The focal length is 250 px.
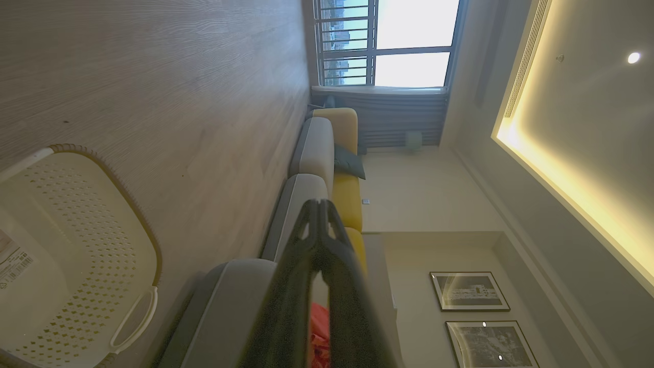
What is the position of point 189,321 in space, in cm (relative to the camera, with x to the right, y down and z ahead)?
(-36.2, 39.5, 65.9)

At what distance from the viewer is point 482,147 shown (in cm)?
393.6

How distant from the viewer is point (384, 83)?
4450mm

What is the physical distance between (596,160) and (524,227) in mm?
1070

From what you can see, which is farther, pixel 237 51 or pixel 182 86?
pixel 237 51

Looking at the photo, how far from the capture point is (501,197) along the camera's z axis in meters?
3.426

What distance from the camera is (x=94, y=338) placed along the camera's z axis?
36.9 centimetres

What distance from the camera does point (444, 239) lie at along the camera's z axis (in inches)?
117.06

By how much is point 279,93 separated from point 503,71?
11.006ft

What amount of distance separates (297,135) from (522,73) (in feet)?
9.746

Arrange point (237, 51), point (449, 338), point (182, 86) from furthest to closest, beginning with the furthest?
point (449, 338)
point (237, 51)
point (182, 86)

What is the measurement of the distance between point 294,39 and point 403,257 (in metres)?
2.792

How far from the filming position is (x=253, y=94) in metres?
1.417

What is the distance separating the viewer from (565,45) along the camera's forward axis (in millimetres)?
2539

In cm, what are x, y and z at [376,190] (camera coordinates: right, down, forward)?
(73.0, 20.6, 346.5)

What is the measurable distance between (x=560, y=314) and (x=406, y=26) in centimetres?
417.1

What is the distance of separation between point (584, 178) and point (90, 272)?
360.4 cm

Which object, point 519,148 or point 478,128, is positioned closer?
point 519,148

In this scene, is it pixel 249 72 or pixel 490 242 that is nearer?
pixel 249 72

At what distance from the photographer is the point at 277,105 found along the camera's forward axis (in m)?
1.931

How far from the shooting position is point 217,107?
1.017 metres

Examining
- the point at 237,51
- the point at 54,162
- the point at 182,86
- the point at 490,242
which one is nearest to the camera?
the point at 54,162

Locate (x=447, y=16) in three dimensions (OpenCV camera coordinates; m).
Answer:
(1.991, -2.571, 3.937)
